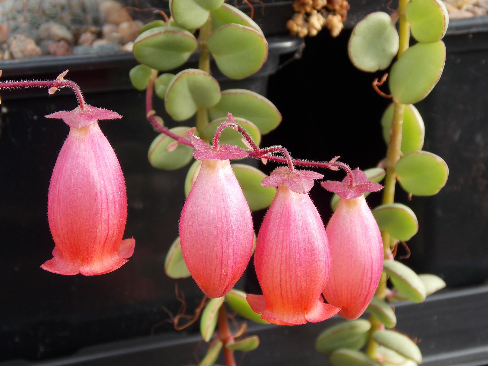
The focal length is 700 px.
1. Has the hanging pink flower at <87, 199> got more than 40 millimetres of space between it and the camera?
yep
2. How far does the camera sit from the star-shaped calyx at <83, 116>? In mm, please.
89
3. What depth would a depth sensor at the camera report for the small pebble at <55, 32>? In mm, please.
131
